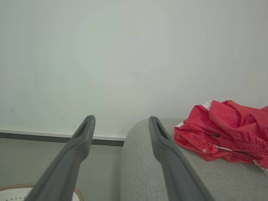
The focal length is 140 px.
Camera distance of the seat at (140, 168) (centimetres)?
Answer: 31.3 cm, roughly.
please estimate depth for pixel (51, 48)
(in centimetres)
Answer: Estimated at 58.4 cm.
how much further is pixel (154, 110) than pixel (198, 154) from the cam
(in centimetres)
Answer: Looks like 44.2 cm.
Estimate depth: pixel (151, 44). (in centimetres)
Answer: Close to 61.8 cm.
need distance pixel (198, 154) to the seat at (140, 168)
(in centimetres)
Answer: My estimate is 13.6 cm.
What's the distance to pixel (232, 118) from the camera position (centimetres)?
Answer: Pixel (232, 118) sits about 30.1 cm away.
